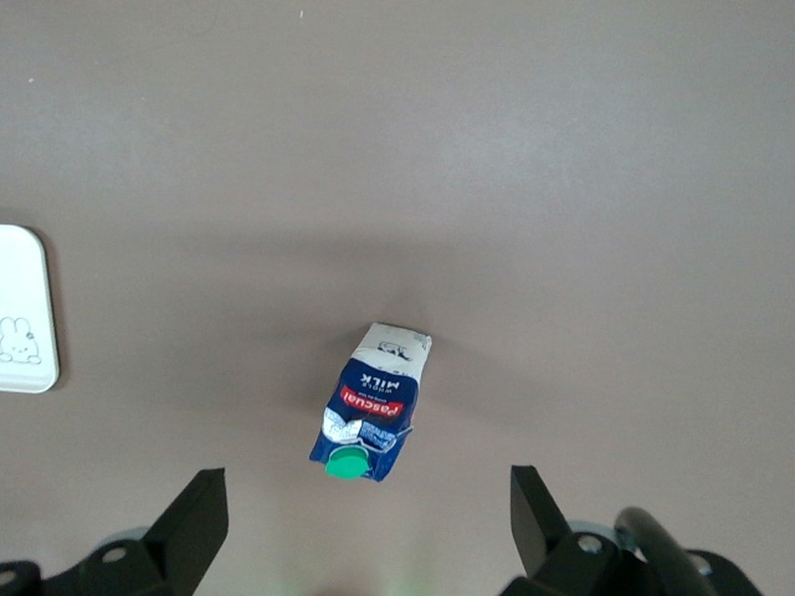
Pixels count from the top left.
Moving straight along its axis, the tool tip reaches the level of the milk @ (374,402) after 0.25 m.
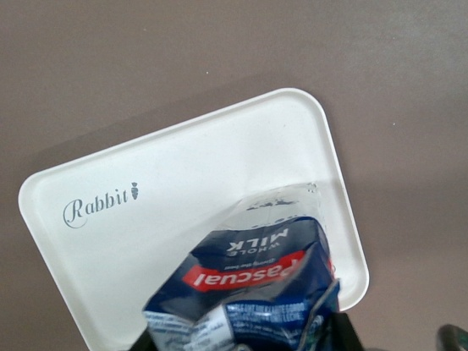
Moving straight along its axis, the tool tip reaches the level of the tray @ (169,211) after 0.16 m.
